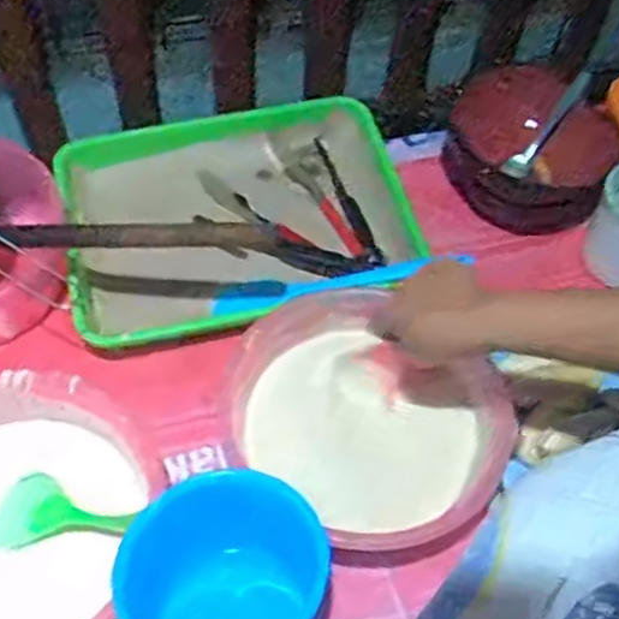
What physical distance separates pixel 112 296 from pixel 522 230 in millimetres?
437

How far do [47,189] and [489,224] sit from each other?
47.3 centimetres

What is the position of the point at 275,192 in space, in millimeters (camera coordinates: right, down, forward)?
(-39, -134, 907)

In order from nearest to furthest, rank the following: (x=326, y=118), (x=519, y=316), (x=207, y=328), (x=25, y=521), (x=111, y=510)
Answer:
(x=519, y=316), (x=25, y=521), (x=111, y=510), (x=207, y=328), (x=326, y=118)

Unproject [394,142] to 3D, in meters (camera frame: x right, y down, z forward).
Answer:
(0.097, -0.190, 0.894)

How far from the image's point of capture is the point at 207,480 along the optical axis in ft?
1.871

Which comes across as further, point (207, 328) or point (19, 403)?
point (207, 328)

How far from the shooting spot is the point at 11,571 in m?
0.637

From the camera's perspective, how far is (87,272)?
802 mm

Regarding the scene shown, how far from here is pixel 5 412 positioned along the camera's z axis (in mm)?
665

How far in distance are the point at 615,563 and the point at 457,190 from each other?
59.7 cm

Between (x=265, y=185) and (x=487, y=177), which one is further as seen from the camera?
(x=265, y=185)

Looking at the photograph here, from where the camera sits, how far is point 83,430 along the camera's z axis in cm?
68.4

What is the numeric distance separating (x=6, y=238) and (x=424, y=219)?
0.430m

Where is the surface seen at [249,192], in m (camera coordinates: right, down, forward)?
(-0.069, -0.134, 0.909)

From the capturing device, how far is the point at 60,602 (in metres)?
0.627

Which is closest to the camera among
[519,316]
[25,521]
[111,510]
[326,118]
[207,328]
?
[519,316]

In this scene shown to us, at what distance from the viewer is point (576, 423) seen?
67.8 centimetres

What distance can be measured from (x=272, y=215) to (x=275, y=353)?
9.91 inches

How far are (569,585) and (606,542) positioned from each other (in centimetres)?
2.2

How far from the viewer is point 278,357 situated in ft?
2.384

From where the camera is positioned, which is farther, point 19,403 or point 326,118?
point 326,118

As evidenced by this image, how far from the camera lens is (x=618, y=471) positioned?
0.329 m
